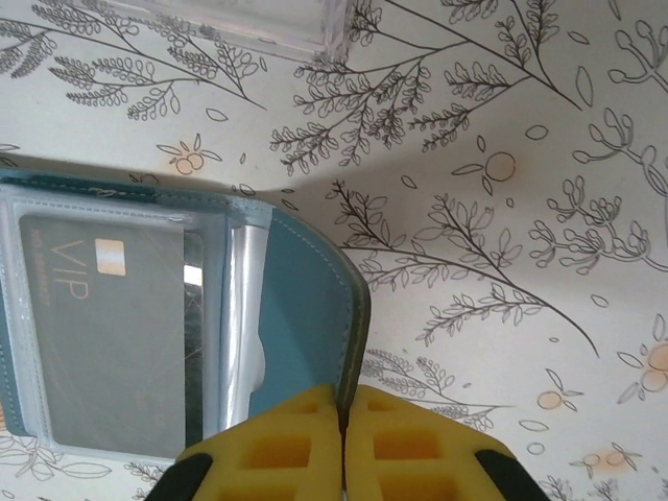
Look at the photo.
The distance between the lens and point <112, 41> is 11.5 cm.
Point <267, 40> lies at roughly 11.3 cm from the camera.
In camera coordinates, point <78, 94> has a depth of 12.0 cm.
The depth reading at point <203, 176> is 12.7 cm.
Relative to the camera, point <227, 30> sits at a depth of 11.2 cm.
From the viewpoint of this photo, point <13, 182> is 11.8 cm away.
